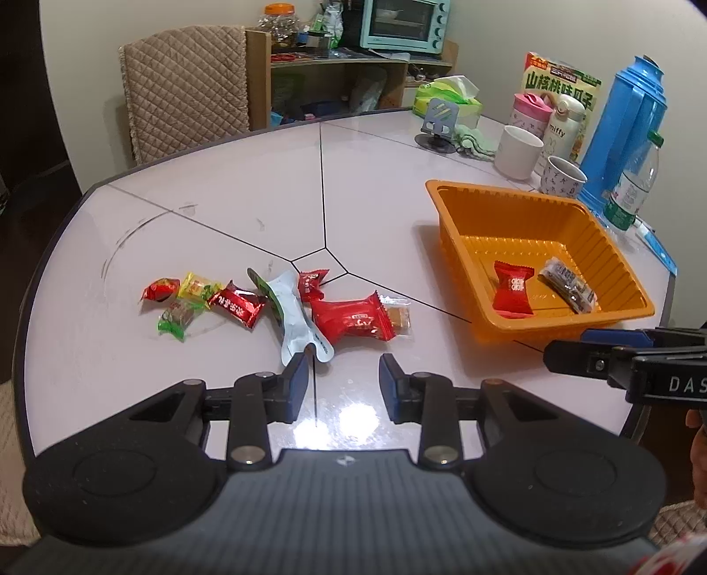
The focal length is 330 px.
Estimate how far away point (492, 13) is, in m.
0.94
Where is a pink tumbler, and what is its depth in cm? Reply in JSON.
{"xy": [531, 113], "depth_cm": 54.1}
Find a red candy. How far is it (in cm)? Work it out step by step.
Position in the image: (364, 318)
Edge pixels: (317, 325), (387, 315)
Size in pixels = sqrt((387 - 317)^2 + (325 - 315)^2) = 71 px
Actual size: about 6.4 cm
Depth = focal length * actual size / size in pixels = 330 * 6.4 / 71 = 29.7 cm
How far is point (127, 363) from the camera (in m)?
0.26
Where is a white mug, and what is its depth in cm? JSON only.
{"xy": [519, 150], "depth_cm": 51.1}
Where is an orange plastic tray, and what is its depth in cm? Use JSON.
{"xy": [484, 224], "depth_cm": 40.9}
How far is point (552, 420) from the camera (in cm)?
6.4
